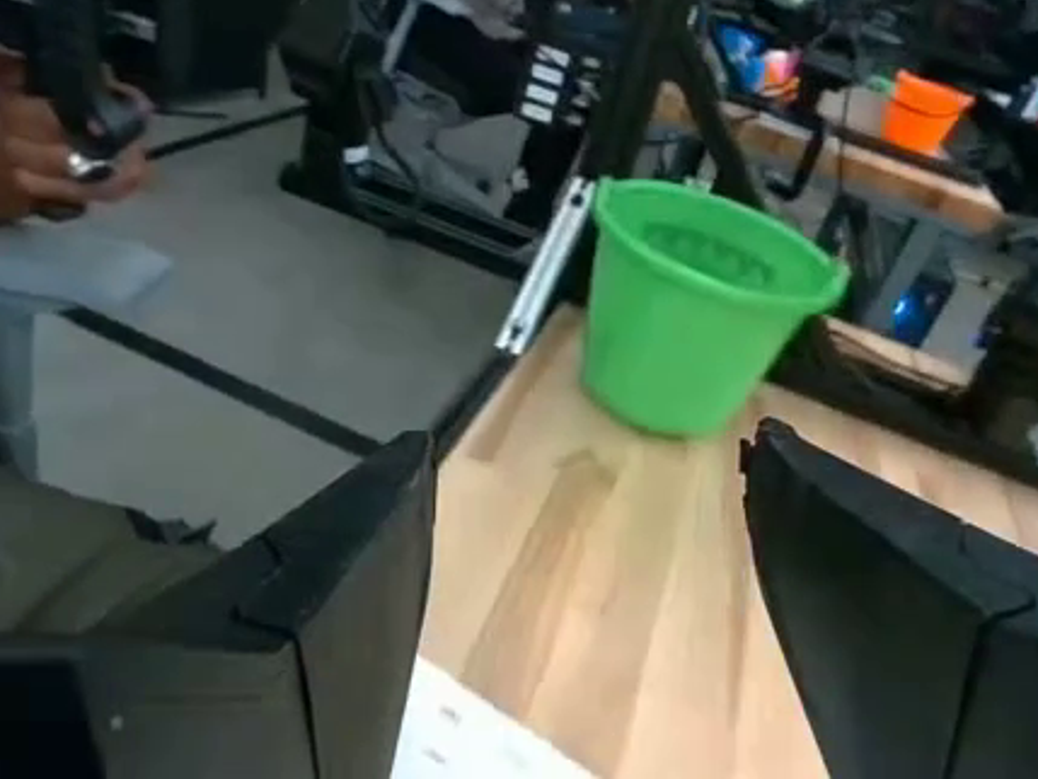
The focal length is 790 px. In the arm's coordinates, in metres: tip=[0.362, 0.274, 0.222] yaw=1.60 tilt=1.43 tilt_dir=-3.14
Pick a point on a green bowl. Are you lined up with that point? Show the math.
Green bowl: pixel (698, 303)
Going straight down, the gripper lands: below the picture
Error right in the picture: about 0.111 m
Error up in the picture: about 0.322 m
Picture right, in the arm's axes = (cos(yaw), sin(yaw)) = (cos(1.60), sin(1.60)) = (-0.029, 1.000)
Picture up, in the arm's axes = (-sin(yaw), cos(yaw)) = (-1.000, -0.029)
Move = error right * picture right + error up * picture up = 0.111 * (-0.029, 1.000) + 0.322 * (-1.000, -0.029) = (-0.325, 0.102) m
Goal = tip + move = (0.362, 0.274) + (-0.325, 0.102) = (0.037, 0.376) m
Distance to move = sqrt((-0.325)^2 + 0.102^2) = 0.341 m
Lined up (within 0.02 m)? 0.341 >= 0.02, so no
